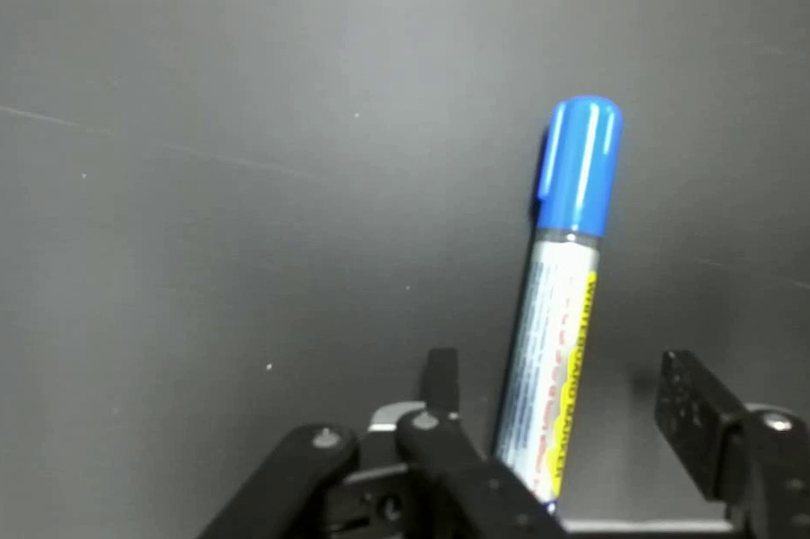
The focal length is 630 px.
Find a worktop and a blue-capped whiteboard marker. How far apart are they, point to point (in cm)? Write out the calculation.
Worktop: pixel (151, 302), depth ≈ 17.0 cm
Blue-capped whiteboard marker: pixel (554, 329), depth ≈ 16.9 cm
Offset in the image plane ≈ 10.8 cm
Depth offset = 17.0 - 16.9 = 0.1 cm
Straight-line distance = √(offset in the image plane² + depth offset²) = √(10.8² + 0.1²) = 10.8 cm
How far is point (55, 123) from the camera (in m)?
0.166
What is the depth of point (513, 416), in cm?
17.2
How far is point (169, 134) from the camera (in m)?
0.169
